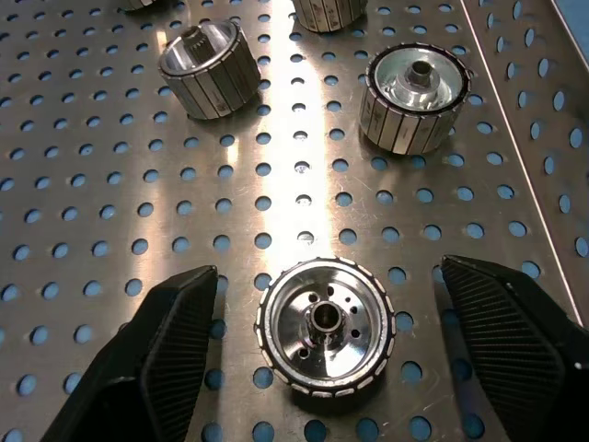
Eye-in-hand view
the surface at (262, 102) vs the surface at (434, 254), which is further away the surface at (262, 102)
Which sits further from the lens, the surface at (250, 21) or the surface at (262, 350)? the surface at (250, 21)
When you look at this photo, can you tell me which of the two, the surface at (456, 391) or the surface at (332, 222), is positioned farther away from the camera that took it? the surface at (332, 222)
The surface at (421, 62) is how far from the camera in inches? about 4.7 inches
